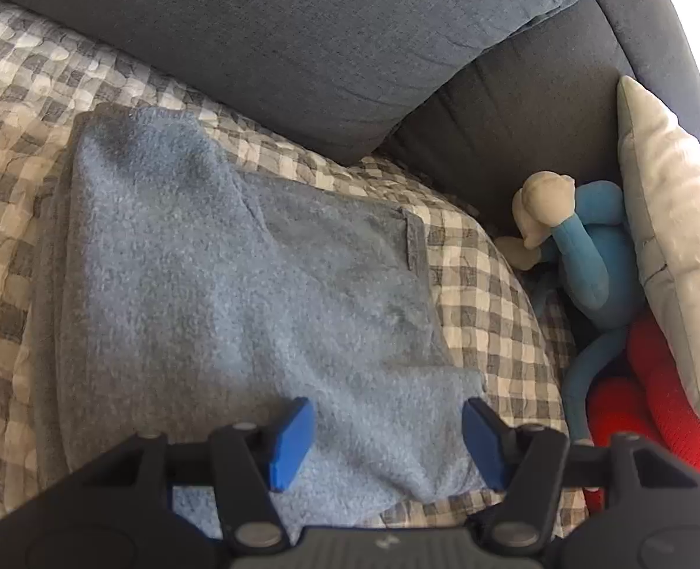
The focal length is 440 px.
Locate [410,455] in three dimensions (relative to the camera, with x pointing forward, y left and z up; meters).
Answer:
(0.194, -0.028, -0.081)

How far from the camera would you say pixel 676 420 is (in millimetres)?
315

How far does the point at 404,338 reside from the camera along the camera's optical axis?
0.774ft

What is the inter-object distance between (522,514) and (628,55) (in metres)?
0.530

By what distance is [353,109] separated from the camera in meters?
0.312

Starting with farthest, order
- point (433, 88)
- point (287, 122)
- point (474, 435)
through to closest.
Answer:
point (433, 88)
point (287, 122)
point (474, 435)

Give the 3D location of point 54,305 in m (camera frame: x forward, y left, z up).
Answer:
(0.132, 0.107, -0.006)

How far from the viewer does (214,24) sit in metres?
0.231

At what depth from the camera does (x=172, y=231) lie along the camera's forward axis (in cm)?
15.9

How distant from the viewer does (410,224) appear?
0.281 metres

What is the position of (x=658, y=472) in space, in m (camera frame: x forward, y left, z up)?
(0.067, -0.062, -0.038)

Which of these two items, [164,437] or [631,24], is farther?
[631,24]

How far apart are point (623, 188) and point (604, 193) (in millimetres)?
25

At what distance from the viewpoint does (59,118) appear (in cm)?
20.1

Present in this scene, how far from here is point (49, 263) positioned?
0.142 metres

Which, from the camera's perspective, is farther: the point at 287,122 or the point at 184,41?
the point at 287,122

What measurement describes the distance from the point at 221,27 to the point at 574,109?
0.350m

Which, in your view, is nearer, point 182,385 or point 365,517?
point 182,385

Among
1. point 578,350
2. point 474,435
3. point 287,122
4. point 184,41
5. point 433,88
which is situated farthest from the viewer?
point 578,350

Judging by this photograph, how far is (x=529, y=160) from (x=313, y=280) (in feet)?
1.023

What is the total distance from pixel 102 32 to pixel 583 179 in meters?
0.468

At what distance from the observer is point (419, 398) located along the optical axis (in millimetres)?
212

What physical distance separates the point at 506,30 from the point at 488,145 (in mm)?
122
